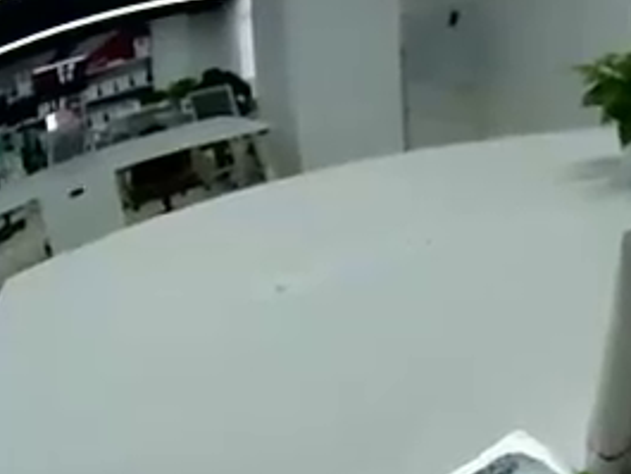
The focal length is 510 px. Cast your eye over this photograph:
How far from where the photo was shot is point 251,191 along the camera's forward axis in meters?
1.15

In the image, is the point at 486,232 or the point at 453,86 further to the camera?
the point at 453,86

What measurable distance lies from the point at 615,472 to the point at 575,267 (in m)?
0.36

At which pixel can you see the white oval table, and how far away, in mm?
(313, 306), 585 mm

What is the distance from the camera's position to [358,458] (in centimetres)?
34.6

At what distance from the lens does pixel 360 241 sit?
753 mm

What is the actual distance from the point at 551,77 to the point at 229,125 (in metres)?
1.82

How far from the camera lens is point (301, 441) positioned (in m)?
0.38

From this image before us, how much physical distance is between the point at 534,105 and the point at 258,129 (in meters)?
1.57

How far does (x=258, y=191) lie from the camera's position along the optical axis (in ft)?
3.73

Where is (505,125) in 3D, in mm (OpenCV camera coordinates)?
(1139, -733, 2950)

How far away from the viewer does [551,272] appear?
0.57 metres

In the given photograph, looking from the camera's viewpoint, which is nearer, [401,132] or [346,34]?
[346,34]

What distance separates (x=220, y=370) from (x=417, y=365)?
7.83 inches

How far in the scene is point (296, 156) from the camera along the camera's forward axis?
2.93 meters

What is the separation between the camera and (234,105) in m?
4.13

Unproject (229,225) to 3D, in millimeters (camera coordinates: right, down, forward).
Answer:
(-161, -26, 936)

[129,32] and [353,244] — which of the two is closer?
[353,244]

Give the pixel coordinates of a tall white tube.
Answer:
(629,344)
